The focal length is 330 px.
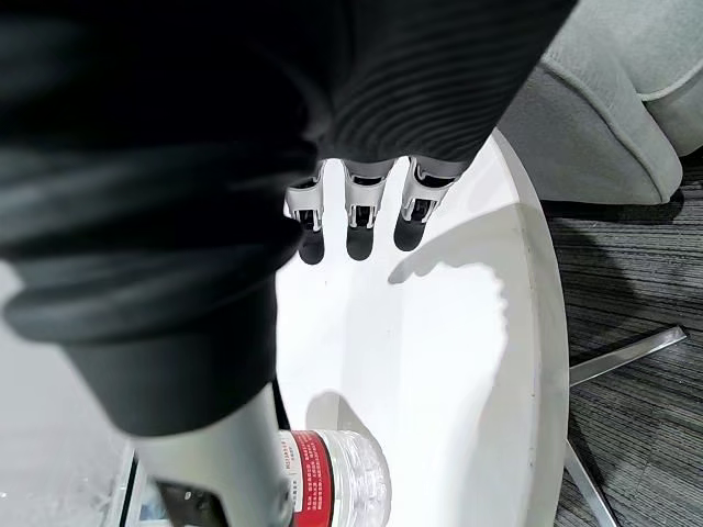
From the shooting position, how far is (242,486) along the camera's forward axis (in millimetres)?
73

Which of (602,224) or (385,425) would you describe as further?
(602,224)

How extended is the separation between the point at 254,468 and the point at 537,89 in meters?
0.334

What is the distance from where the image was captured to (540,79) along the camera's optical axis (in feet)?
0.866

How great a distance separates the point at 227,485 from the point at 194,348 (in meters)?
0.036

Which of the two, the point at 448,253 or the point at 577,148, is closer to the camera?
the point at 448,253

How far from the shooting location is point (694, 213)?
0.503 meters

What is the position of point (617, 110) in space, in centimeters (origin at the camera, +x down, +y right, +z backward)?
(-15.2, 25.1, -29.9)

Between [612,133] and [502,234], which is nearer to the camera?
[502,234]

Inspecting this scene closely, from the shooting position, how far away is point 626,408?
52.1 centimetres

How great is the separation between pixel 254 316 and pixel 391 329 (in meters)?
0.178

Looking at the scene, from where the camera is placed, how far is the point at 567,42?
0.861 ft

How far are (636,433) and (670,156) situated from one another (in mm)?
411

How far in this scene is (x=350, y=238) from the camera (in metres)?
0.158

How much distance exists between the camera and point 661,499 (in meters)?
0.461

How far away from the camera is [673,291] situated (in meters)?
0.506

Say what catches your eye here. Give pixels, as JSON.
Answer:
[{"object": "bottle", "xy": [328, 479]}]

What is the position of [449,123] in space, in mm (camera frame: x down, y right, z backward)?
(-31, 22, -68)
